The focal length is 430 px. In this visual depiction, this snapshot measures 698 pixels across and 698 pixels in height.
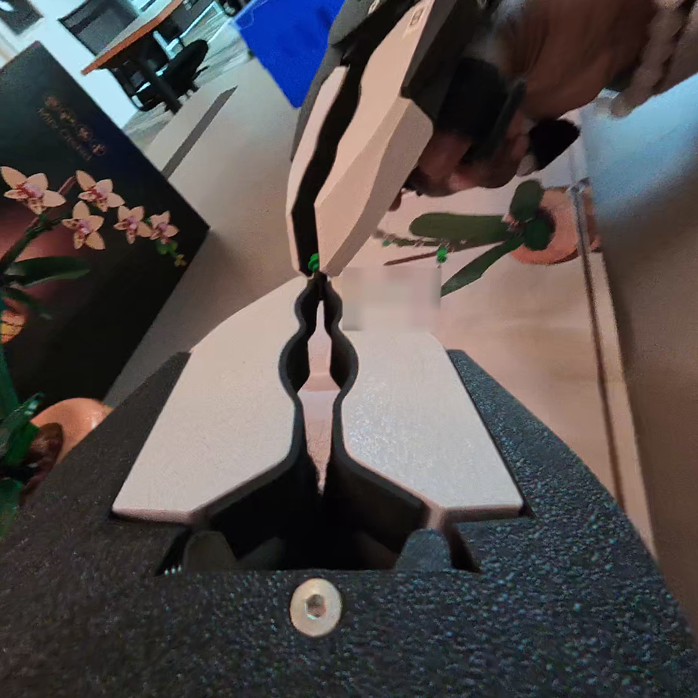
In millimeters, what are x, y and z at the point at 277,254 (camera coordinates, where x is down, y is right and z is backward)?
(-77, -58, -325)

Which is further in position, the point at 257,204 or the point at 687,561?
the point at 257,204

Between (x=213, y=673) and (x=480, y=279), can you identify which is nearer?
(x=213, y=673)

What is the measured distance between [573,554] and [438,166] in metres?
0.12

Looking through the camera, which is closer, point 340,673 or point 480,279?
point 340,673

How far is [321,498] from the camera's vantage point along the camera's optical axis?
192 millimetres

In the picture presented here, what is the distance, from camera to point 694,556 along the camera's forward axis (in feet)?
0.45

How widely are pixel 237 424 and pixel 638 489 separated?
5.35 inches

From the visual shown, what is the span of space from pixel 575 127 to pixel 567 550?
201 mm

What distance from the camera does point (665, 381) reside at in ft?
0.53

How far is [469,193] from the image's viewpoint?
10.26 inches

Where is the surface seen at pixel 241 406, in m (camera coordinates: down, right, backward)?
(0.010, -0.021, -0.082)

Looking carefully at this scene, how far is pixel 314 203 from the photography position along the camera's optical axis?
143 millimetres

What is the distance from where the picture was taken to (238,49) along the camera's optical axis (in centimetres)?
383.2

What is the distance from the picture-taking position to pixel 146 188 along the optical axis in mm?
341

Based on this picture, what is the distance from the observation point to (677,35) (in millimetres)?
176

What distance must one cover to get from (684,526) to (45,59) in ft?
1.40
